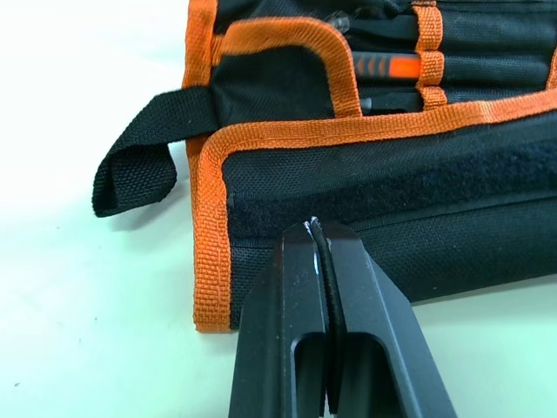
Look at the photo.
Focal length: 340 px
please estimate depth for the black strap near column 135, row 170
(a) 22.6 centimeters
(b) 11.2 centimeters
(b)
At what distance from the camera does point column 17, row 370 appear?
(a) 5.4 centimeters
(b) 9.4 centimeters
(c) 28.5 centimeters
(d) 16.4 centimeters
(b)
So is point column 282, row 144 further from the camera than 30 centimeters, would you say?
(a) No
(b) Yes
(a)
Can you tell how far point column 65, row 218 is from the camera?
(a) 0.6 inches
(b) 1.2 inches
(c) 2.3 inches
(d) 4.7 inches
(d)
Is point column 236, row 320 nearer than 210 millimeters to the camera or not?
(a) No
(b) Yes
(b)
